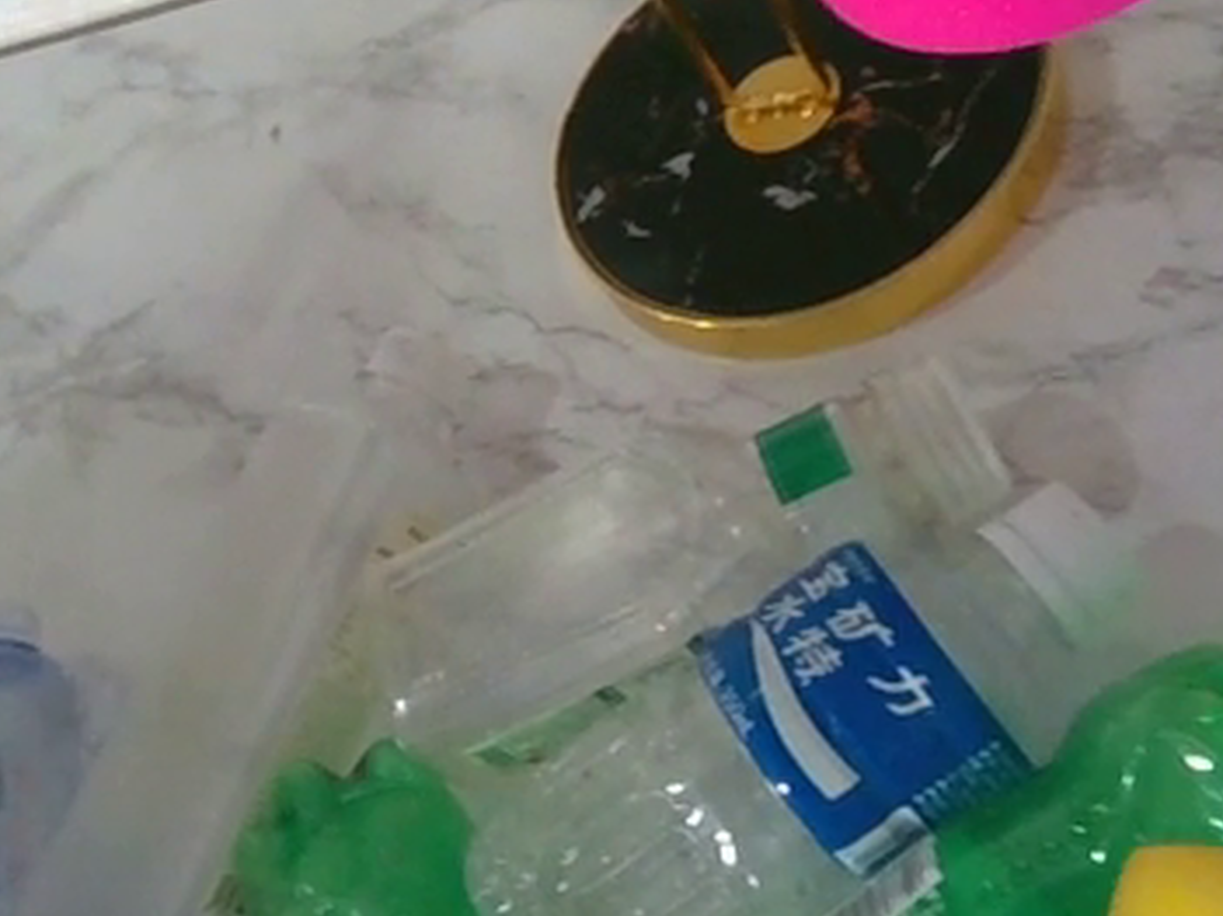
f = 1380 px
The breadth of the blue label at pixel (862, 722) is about four centimetres.
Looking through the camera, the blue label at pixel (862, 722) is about twenty-eight centimetres away.
